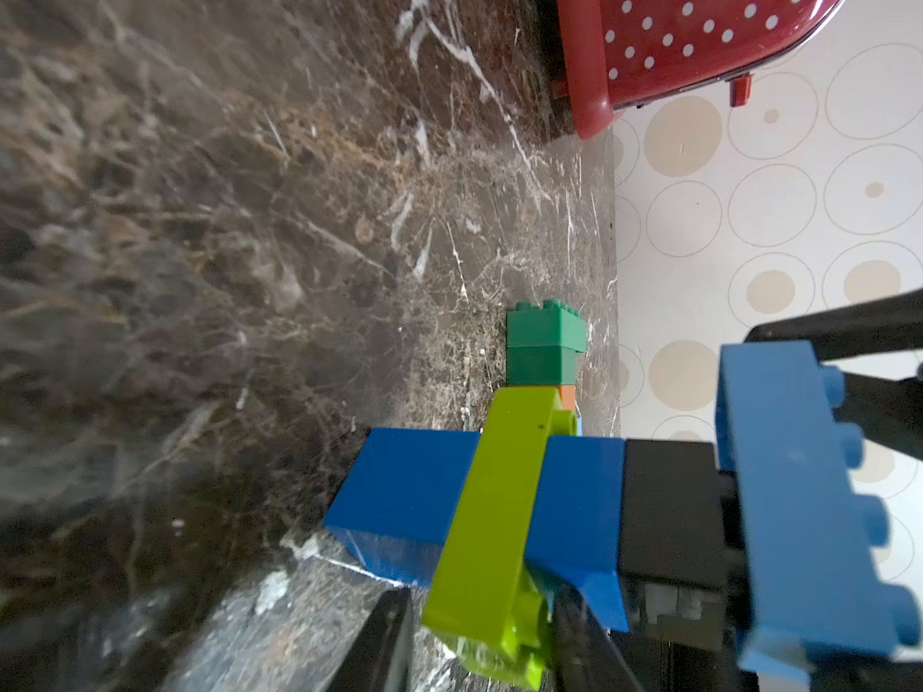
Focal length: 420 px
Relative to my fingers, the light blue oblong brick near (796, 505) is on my right.
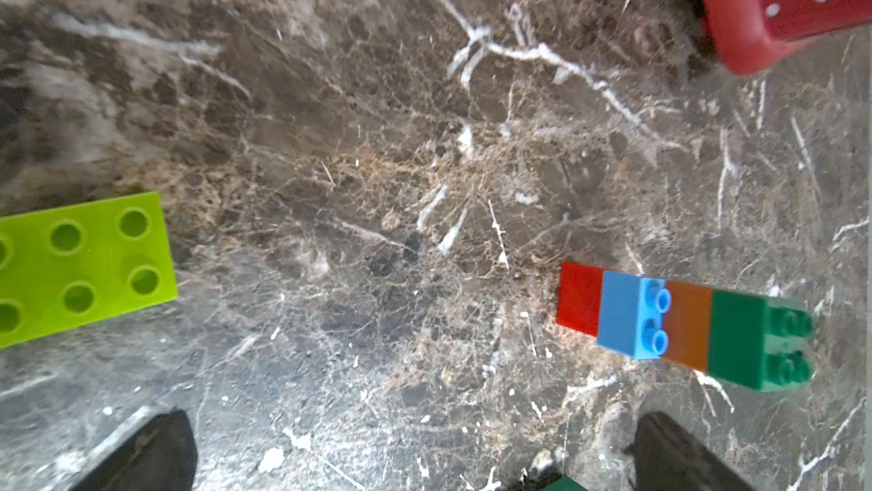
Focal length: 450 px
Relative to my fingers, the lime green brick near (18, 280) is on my left.
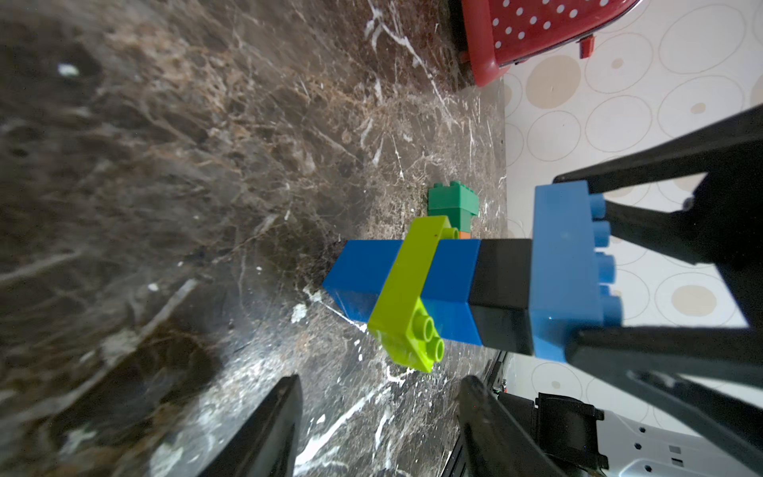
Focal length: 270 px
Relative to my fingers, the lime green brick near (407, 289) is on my right.
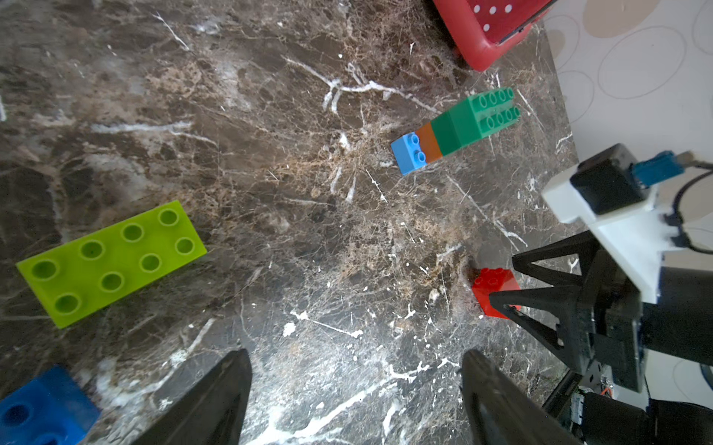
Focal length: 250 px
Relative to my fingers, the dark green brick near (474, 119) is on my right.
